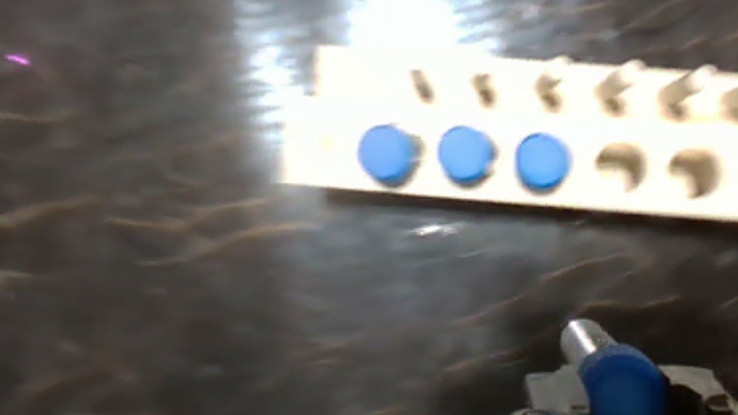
(1) Can you tell if pixel (612, 318) is more than 200 millimetres away from the camera?
Solution: Yep
(2) In this picture, how far from the camera is pixel (509, 98)? A rough figure will do.
Solution: The camera is 406 millimetres from pixel (509, 98).
(3) What's the depth of pixel (723, 4) in this frame? A rough figure will do.
Solution: About 408 millimetres from the camera.
